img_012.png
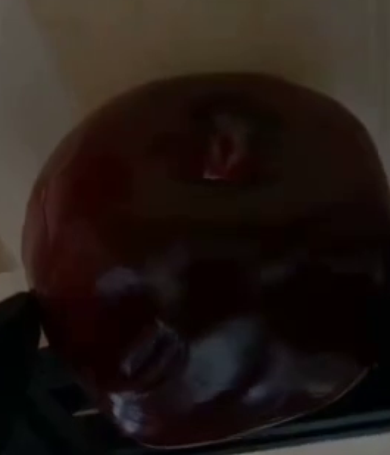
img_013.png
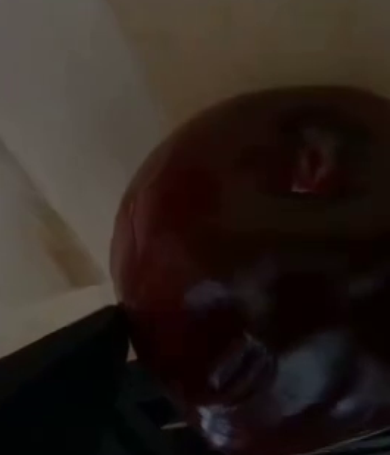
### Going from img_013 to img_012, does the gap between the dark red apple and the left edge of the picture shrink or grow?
shrink

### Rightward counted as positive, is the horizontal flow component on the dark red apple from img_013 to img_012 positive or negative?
negative

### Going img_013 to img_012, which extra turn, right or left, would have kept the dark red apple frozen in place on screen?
left

